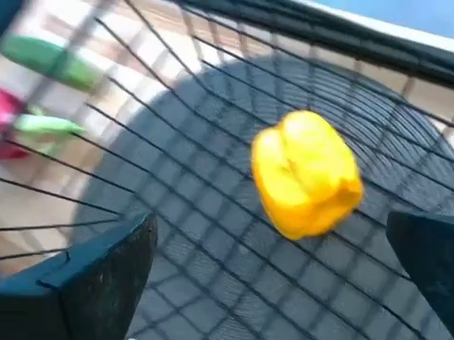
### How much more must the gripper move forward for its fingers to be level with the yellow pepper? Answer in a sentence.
Along the tool axis, the yellow pepper sits beyond the tool tip by 9 centimeters.

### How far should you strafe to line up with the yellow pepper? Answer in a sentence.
I need to move sideways to line up with the yellow pepper, and the move is 3 centimeters right.

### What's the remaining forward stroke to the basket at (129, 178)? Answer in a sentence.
The axial distance from the jaws to the basket is 20 centimeters.

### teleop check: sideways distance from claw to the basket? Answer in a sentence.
The lateral move that lines the hand up with the basket is 13 centimeters left.

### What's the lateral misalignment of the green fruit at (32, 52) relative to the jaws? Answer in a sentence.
The arm's lateral step to align the jaws with the green fruit at (32, 52) is 26 centimeters left.

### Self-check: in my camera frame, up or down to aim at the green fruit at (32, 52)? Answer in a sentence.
For pointing at the green fruit at (32, 52), the required shift in the wrist image is up.

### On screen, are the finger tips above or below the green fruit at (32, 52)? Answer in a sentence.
The finger tips appear below the green fruit at (32, 52) in the picture.

